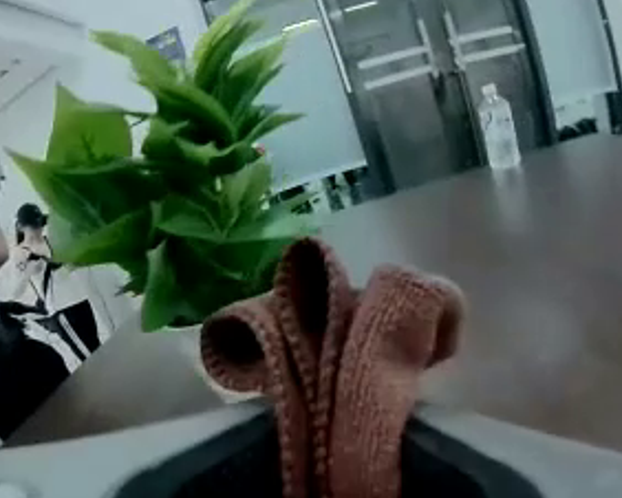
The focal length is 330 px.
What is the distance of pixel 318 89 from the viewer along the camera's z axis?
257.2 centimetres

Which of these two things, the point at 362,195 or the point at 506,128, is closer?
the point at 506,128

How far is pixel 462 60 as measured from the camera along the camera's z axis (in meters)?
2.341

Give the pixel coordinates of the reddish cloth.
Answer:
(334, 347)

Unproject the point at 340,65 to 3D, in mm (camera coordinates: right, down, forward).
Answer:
(221, -1459, 2408)

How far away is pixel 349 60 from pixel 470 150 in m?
1.290

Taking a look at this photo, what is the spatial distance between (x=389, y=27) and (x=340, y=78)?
0.592 m

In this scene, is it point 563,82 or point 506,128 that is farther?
point 563,82

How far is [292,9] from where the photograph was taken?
2.363 meters

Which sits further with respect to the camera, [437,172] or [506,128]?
[437,172]

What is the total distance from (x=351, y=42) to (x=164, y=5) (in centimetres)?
151.7

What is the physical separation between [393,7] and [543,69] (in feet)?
4.578

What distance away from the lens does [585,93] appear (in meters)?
2.325

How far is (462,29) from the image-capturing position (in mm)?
2257

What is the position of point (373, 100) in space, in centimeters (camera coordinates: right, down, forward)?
(50.9, -122.9, 255.6)

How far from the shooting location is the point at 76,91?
233.6cm

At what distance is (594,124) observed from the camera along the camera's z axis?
8.156ft

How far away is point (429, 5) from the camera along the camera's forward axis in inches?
87.39
